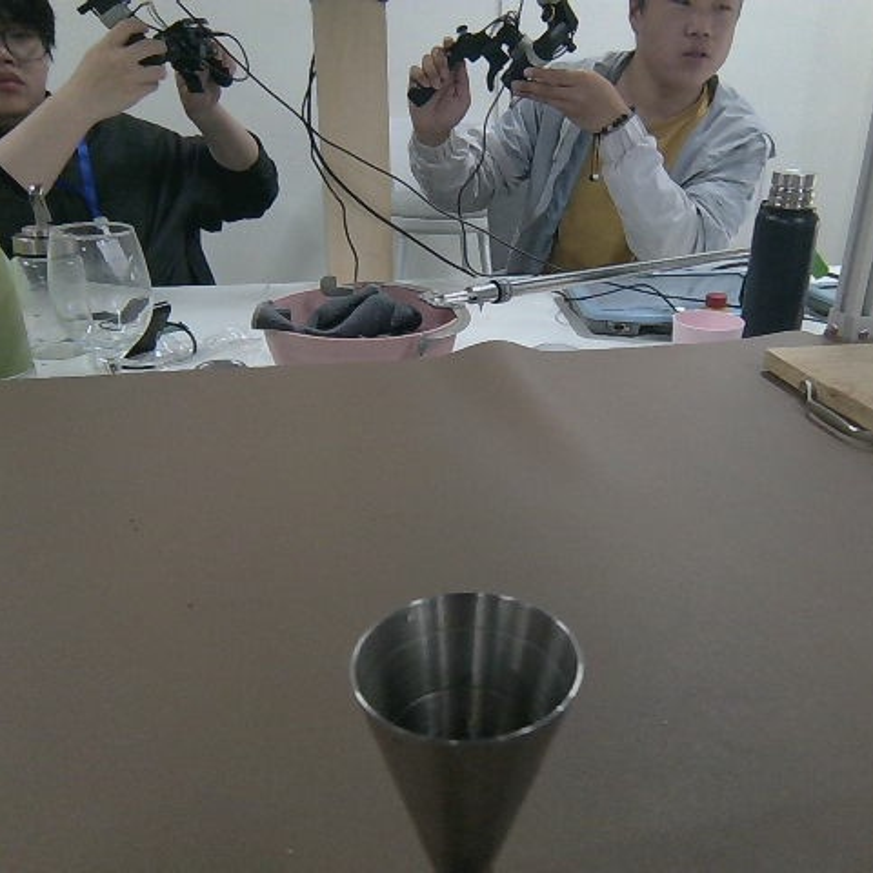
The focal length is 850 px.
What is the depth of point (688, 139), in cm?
145.7
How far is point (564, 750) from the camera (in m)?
0.31
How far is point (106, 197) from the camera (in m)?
1.34
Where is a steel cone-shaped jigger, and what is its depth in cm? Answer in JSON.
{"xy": [468, 681], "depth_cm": 19.5}
